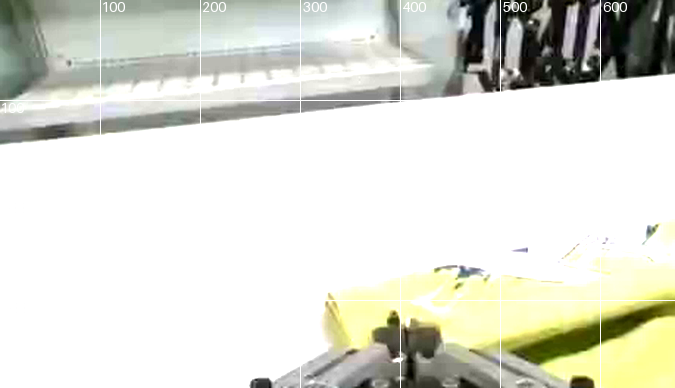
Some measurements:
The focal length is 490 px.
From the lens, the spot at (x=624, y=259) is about 28 centimeters away.
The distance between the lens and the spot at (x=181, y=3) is 128 centimeters.
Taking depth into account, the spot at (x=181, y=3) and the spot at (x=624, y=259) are 126 centimeters apart.
